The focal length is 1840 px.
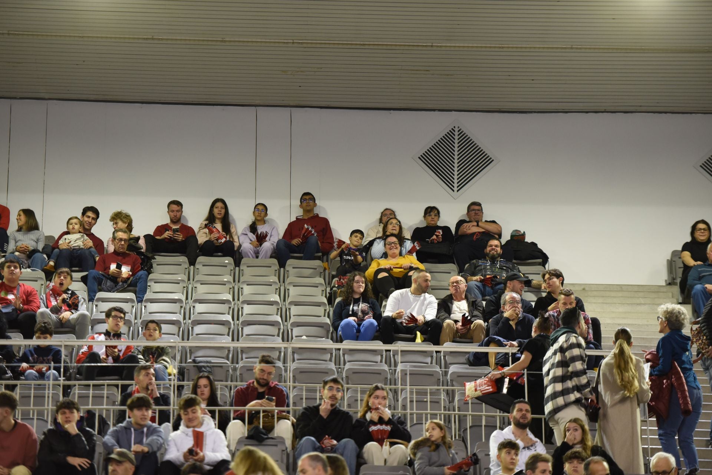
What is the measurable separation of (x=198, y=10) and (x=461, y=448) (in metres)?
9.40

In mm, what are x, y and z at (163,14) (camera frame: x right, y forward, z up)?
(-2363, 22659, 2746)

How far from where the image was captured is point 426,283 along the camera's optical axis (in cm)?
1966

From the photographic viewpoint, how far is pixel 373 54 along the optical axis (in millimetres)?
24251

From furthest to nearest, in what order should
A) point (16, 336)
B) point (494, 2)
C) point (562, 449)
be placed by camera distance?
point (494, 2), point (16, 336), point (562, 449)

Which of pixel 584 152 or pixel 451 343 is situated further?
pixel 584 152

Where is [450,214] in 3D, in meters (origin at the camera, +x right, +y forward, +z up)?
(1.36, 26.63, 0.33)

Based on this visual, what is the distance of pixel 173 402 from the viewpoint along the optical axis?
15.2 meters

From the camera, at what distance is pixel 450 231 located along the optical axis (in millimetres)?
25009

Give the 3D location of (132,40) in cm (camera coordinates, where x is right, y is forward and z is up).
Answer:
(-287, 2369, 253)

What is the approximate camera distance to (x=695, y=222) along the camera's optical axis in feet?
78.2

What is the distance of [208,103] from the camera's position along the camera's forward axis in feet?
87.6

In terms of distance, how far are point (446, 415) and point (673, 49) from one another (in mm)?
9484

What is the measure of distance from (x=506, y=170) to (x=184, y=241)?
5.39 metres

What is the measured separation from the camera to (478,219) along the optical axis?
25.5 metres

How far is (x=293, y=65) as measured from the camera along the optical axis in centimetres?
2487

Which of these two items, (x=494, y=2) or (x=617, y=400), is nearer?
(x=617, y=400)

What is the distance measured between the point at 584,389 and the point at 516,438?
793mm

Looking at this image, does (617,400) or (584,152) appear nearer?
(617,400)

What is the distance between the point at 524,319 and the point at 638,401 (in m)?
3.48

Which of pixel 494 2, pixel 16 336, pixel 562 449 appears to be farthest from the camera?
pixel 494 2

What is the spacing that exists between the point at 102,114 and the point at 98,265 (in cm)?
562

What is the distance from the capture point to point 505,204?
1053 inches
